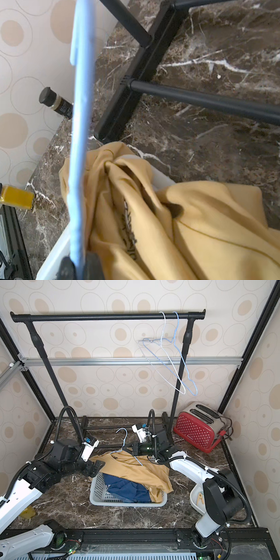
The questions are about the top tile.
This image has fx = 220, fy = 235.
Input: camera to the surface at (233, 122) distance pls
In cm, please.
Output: Approx. 32.4 cm
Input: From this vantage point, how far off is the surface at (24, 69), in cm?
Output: Approx. 55.3 cm
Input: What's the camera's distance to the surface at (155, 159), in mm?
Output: Approx. 370 mm
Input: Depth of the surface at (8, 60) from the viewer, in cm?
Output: Approx. 51.8 cm
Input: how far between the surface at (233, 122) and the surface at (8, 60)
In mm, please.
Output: Approx. 527 mm
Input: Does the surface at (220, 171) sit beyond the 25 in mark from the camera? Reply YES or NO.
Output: NO
